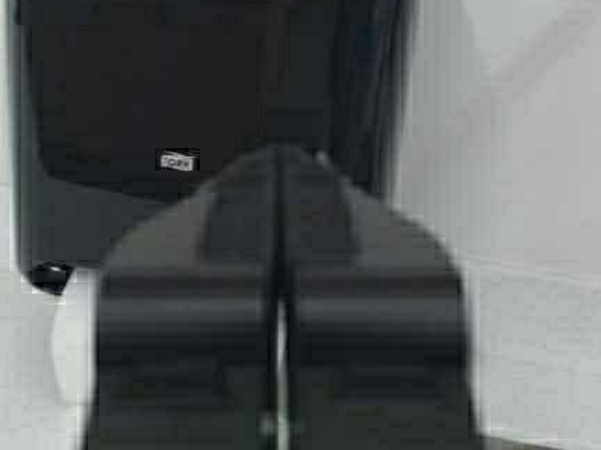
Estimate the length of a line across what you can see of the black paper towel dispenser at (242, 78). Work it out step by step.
Real span ≈ 28.8 cm
Edges: (10, 78), (403, 78)
Span in the image = 403 − 10 = 393 px
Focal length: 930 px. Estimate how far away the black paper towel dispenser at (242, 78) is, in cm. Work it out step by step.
Depth = focal length × real span / span in the image = 930 × 28.8 / 393 = 68.2 cm
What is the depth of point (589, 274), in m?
0.83
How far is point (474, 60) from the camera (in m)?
0.78
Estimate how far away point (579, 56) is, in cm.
76.2
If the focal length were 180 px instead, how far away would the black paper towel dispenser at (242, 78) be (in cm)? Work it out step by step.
Depth = focal length × real span / span in the image = 180 × 28.8 / 393 = 13.2 cm
